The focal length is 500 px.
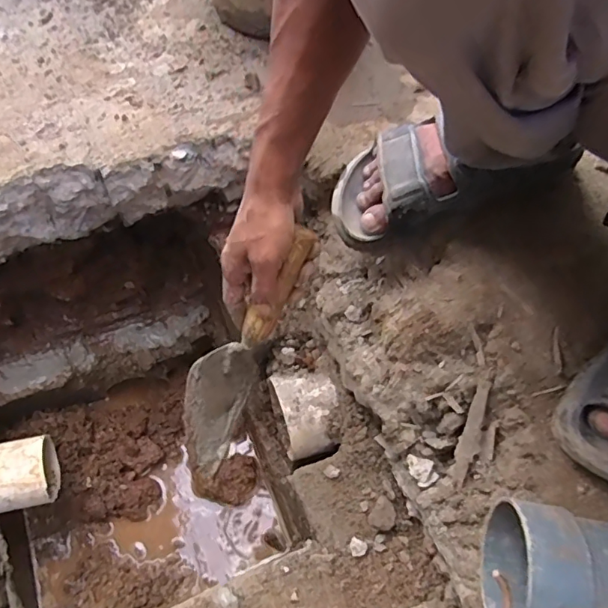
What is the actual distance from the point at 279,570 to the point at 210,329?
39.6cm

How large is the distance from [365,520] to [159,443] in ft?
1.350

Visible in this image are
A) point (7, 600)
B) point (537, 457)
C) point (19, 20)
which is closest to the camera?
point (537, 457)

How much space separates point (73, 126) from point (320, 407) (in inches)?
17.23

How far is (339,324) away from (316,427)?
0.426 ft

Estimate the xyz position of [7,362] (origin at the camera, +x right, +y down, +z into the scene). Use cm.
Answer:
(-46.8, 9.3, 73.8)

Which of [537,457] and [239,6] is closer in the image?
[537,457]

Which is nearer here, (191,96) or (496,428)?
(496,428)

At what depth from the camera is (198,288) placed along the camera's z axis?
0.797 meters

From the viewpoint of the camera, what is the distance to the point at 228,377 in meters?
0.534

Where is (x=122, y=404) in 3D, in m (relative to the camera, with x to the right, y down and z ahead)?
(-0.321, 0.180, 0.843)

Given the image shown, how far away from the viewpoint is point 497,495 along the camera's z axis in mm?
451

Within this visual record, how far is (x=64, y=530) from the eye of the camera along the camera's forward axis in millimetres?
734

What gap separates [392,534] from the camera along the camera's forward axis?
53.4 cm

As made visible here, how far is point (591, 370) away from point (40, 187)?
579mm

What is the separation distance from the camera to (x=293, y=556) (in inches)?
20.78

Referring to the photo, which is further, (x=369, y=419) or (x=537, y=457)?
(x=369, y=419)

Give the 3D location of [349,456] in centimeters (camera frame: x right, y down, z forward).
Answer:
(5.1, 18.0, 58.0)

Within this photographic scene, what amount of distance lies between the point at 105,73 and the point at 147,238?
0.242 m

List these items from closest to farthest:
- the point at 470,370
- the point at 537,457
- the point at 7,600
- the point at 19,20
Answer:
the point at 537,457
the point at 470,370
the point at 7,600
the point at 19,20

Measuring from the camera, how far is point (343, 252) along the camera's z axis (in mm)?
611

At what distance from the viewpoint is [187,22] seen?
67.4cm

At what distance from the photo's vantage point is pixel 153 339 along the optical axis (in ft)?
2.590
